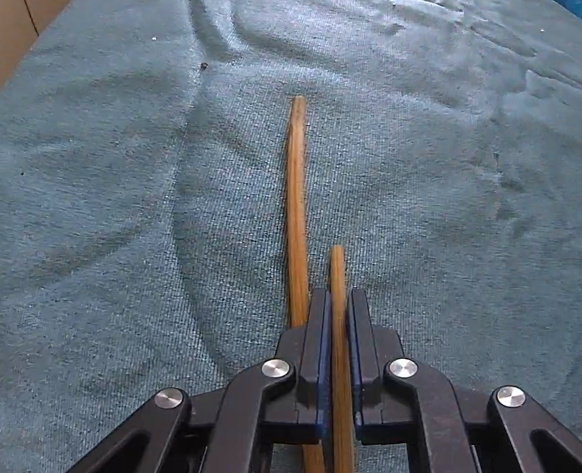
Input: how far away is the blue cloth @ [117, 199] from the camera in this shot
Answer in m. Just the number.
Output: 0.134
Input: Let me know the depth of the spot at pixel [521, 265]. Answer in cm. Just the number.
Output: 14.7
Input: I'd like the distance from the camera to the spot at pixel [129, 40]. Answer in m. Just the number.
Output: 0.165
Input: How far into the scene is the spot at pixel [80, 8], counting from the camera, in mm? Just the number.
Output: 171
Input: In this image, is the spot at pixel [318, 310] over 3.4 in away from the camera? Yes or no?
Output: yes
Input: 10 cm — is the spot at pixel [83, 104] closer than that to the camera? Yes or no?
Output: no
